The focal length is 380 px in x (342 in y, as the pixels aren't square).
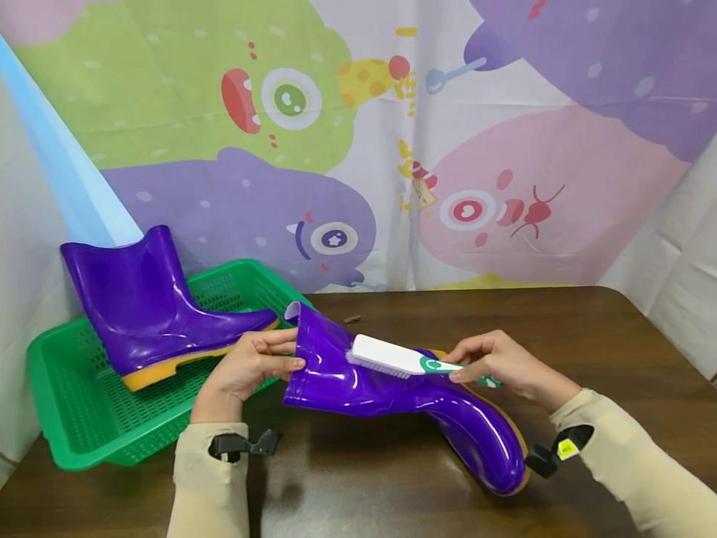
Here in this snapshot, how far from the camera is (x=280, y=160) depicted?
1.807 feet

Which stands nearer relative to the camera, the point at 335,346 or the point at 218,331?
the point at 335,346

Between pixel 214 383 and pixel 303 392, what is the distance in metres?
0.099

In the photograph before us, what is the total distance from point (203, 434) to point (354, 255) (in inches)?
16.07

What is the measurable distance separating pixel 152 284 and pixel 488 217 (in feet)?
1.848

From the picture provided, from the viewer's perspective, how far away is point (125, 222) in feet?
2.107

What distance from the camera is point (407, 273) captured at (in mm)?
749

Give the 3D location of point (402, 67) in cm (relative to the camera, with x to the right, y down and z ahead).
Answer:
(5.4, -27.4, 46.0)

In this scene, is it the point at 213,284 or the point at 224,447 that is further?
the point at 213,284

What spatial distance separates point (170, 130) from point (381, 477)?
586 millimetres

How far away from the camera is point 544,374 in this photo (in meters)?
0.397

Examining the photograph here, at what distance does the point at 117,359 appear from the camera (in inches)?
21.44

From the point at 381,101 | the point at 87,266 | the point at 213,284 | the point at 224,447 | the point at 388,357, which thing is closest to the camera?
the point at 224,447

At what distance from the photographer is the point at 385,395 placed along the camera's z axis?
1.447 feet

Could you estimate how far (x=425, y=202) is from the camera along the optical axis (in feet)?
2.029

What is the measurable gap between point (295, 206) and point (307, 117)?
15.8 centimetres

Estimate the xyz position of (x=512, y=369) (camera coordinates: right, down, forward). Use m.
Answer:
(0.166, 0.120, 0.402)

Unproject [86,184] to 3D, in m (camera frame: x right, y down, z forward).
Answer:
(-0.424, -0.146, 0.595)

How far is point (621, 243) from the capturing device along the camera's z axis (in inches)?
27.64

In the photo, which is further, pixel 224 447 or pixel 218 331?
pixel 218 331

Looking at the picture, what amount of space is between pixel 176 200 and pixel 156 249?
0.096m

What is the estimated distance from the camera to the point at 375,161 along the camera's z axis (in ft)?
1.874

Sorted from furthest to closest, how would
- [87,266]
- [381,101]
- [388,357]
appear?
1. [87,266]
2. [381,101]
3. [388,357]
